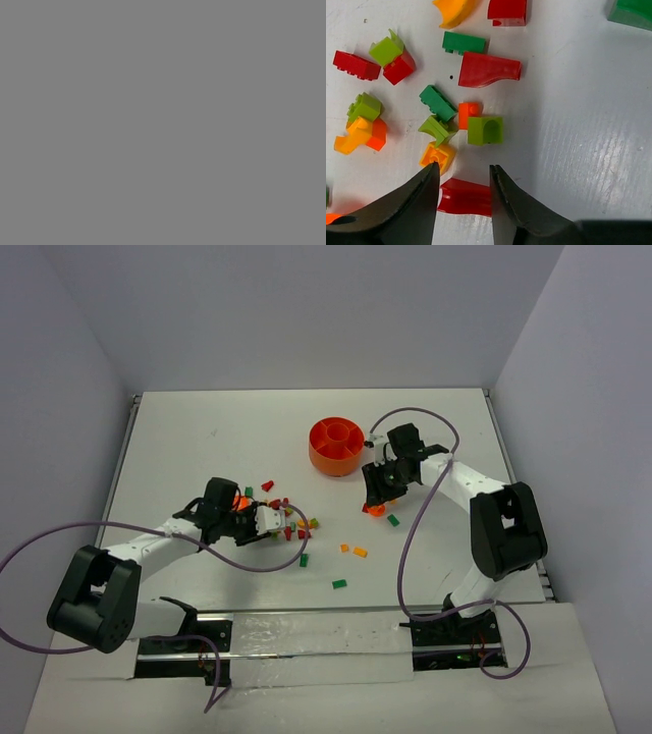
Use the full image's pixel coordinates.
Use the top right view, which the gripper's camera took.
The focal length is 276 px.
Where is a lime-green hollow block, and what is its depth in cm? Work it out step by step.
Pixel: (484, 131)
Opposite edges: (467, 130), (502, 130)
Size in the image = 502 - 467 = 35 px
Actual size ≈ 2.0 cm
Distance = focal length · actual size / size in the image = 276 · 2.0 / 35 = 15.8 cm
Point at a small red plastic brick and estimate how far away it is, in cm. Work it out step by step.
Pixel: (463, 197)
Opposite edges: (464, 214), (467, 182)
Size in the image = √((467 - 464)² + (214 - 182)²) = 32 px
Actual size ≈ 2.0 cm
Distance = focal length · actual size / size in the image = 276 · 2.0 / 32 = 17.2 cm
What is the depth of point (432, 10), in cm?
16.9
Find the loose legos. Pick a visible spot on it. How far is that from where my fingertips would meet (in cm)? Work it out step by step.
Where the fingertips would meet: at (463, 170), depth ≈ 14.9 cm
Loose legos: at (490, 70), depth ≈ 15.0 cm
Ahead = object depth - fingertip depth = 15.0 - 14.9 = 0.1 cm
Right of the fingertips ≈ 1.4 cm
Down from the fingertips ≈ -5.4 cm
Straight-line distance = √(ahead² + right² + down²) = √(0.1² + 1.4² + (-5.4)²) = 5.6 cm
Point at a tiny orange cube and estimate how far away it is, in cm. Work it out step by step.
Pixel: (469, 112)
Opposite edges: (458, 116), (481, 116)
Size in the image = 481 - 458 = 23 px
Actual size ≈ 1.4 cm
Distance = focal length · actual size / size in the image = 276 · 1.4 / 23 = 16.8 cm
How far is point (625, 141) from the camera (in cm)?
15.0
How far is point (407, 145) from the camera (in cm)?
18.4
